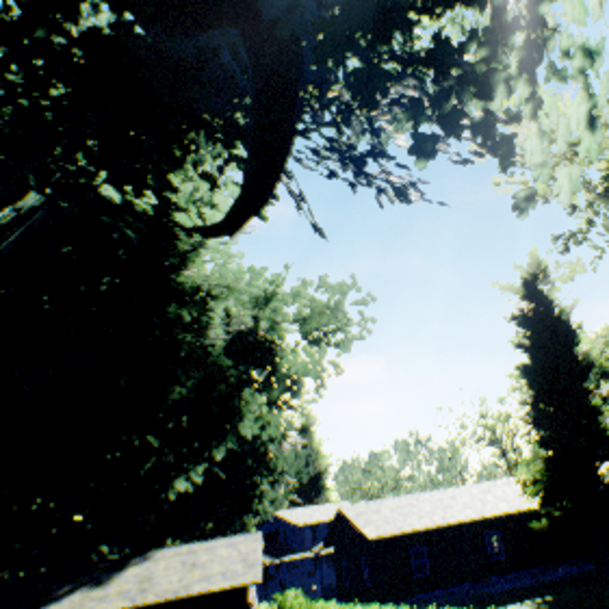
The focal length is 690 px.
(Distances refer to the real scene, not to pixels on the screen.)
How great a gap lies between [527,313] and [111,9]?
40731 mm

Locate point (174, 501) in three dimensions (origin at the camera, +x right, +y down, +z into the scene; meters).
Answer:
(-8.67, 13.58, 55.61)

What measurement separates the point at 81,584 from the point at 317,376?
15168 millimetres

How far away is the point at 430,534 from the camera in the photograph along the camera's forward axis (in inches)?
1732

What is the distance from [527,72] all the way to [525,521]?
42.6 m

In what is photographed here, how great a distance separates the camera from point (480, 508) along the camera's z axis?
148 ft

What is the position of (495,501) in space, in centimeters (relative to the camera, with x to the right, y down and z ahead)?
(1273, 1250, 4614)

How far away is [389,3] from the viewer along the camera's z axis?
666 cm

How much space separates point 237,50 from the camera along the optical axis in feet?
36.1

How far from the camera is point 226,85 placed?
34.9ft

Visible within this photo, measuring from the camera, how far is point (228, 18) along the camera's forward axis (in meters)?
5.98

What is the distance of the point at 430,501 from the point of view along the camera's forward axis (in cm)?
4759

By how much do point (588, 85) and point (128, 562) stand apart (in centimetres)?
3662

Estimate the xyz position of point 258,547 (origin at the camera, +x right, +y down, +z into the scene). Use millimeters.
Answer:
(-1825, 11875, 38594)

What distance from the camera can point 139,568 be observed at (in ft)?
126

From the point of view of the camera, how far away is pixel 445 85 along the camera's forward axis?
711 centimetres
